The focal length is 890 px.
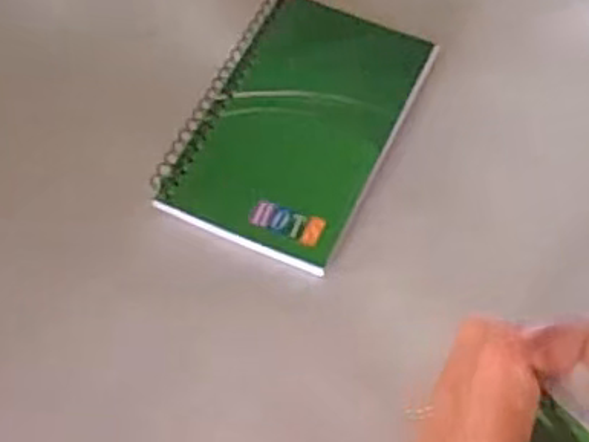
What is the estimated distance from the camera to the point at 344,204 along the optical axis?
1.220 feet

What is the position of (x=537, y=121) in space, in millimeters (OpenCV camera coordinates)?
(109, -44, 390)

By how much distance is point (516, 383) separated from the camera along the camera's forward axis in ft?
0.801

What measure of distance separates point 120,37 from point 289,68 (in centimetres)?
9.3

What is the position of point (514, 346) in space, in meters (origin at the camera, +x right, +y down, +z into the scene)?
(0.062, 0.035, 0.246)

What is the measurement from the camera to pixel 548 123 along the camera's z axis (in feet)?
1.278

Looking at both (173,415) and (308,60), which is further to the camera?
(308,60)

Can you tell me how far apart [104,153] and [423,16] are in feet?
0.542

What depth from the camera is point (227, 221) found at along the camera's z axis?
37.2cm

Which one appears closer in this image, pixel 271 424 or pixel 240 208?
pixel 271 424

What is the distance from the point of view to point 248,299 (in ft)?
1.166

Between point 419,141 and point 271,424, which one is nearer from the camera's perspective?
point 271,424

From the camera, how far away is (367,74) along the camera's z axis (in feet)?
1.328

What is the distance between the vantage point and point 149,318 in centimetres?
36.4

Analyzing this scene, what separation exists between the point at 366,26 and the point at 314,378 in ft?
0.579

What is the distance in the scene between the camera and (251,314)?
351mm

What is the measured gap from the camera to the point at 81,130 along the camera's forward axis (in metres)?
0.433

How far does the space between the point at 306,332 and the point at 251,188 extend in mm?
71

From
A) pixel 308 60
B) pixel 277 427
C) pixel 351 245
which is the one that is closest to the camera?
pixel 277 427

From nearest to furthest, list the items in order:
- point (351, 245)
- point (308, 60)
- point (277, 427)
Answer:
point (277, 427) → point (351, 245) → point (308, 60)

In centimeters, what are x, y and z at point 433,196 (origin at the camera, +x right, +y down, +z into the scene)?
(5.8, -1.0, 36.6)

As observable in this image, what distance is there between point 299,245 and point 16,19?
196mm

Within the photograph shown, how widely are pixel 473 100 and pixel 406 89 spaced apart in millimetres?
31
